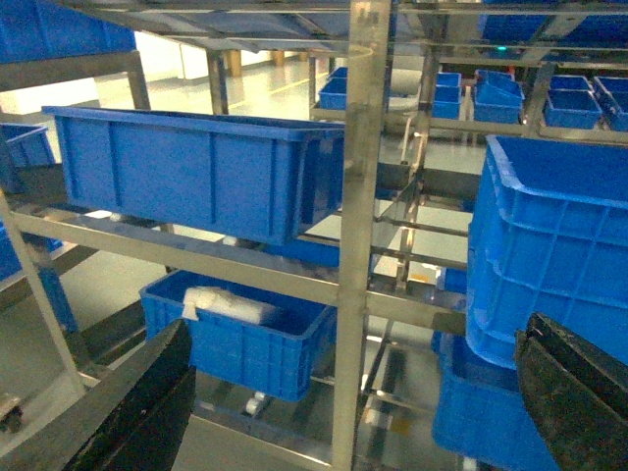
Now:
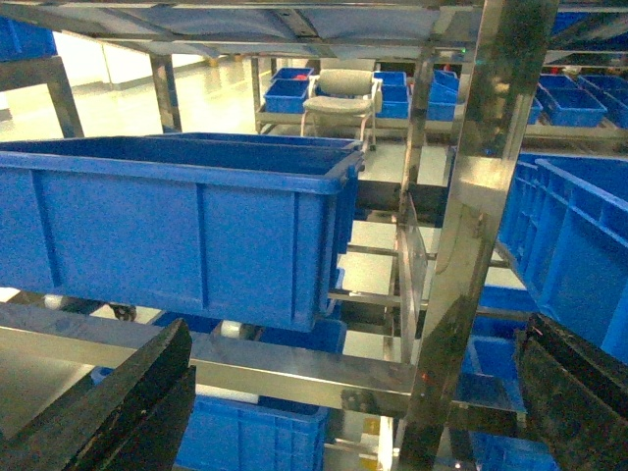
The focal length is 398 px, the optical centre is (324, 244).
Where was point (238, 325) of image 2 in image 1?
[236, 238]
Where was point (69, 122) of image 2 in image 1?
[141, 105]
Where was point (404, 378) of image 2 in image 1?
[336, 274]
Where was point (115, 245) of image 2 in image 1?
[156, 177]
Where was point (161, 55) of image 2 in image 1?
[215, 50]
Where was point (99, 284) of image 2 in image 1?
[146, 205]
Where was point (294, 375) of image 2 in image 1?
[264, 267]
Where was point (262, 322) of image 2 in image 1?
[251, 236]
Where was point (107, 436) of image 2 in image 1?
on the gripper
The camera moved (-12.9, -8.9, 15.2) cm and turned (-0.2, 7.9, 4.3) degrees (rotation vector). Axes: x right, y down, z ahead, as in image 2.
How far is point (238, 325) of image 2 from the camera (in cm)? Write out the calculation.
Same point in image 1: (236, 238)
Lens distortion: small
Corrected for the turn = (236, 238) rotated by (0.2, -7.9, -4.3) degrees = (176, 245)
Disparity in y = 245 - 325 = -80 px
Pixels from centre = 245 - 244 = 1 px
Depth = (focal length × move down - pixels from centre × move ahead) / disparity = (398 × (-8.9) - 1 × 15.2) / (-80) = (-3542.2 - 15.2) / (-80) = -3557.4 / (-80) = 44.5 cm
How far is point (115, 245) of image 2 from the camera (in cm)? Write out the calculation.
Same point in image 1: (156, 177)
Lens distortion: small
Corrected for the turn = (156, 177) rotated by (0.2, -7.9, -4.3) degrees = (82, 186)
Disparity in y = 186 - 245 = -59 px
Pixels from centre = 186 - 244 = -58 px
Depth = (focal length × move down - pixels from centre × move ahead) / disparity = (398 × (-8.9) - (-58) × 15.2) / (-59) = (-3542.2 - (-881.6)) / (-59) = -2660.6 / (-59) = 45.1 cm
